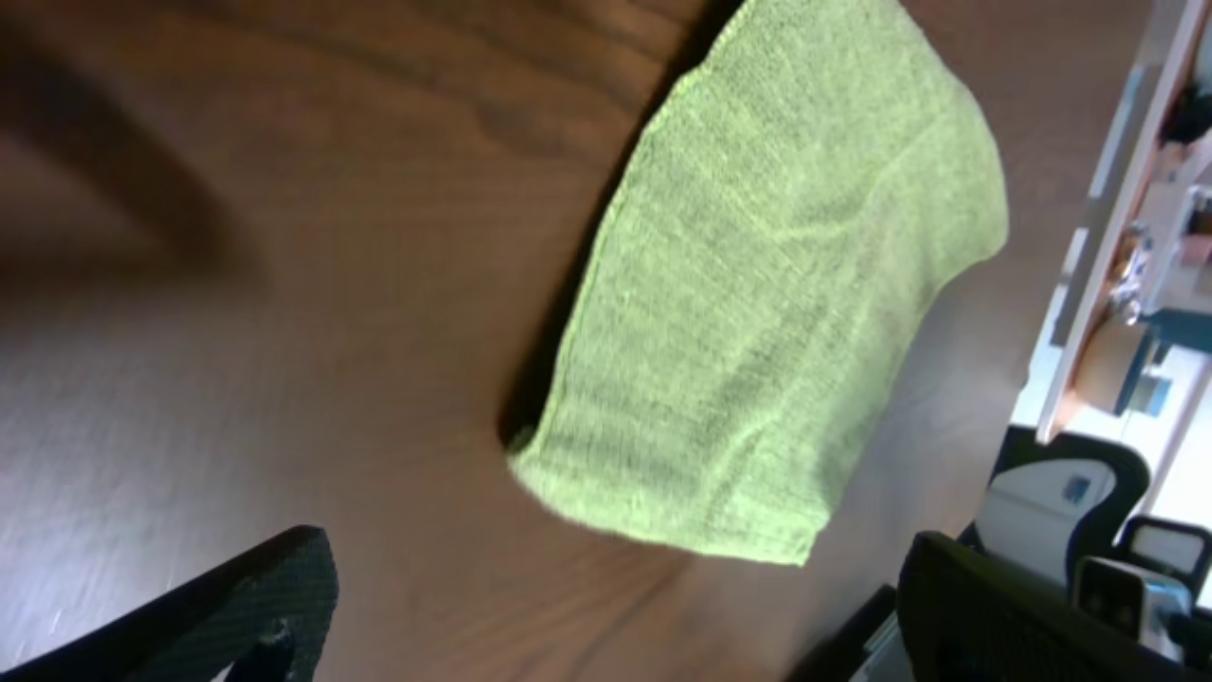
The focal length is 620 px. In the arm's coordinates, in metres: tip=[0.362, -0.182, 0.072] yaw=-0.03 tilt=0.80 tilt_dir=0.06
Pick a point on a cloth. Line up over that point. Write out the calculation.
Cloth: pixel (805, 207)
Spot straight below the gripper: (362, 387)
Error right in the picture ≈ 0.190 m
Error up in the picture ≈ 0.022 m
Picture right, in the arm's axes = (cos(yaw), sin(yaw)) = (cos(-0.03), sin(-0.03)) = (1.000, -0.030)
Picture up, in the arm's axes = (-sin(yaw), cos(yaw)) = (0.030, 1.000)
Move = error right × picture right + error up × picture up = 0.190 × (1.000, -0.030) + 0.022 × (0.030, 1.000) = (0.191, 0.016) m
Goal = tip + move = (0.362, -0.182) + (0.191, 0.016) = (0.553, -0.166) m
Length of the move = √(0.191² + 0.016²) = 0.192 m
Already lined up (within 0.02 m)? 0.192 ≥ 0.02, so no
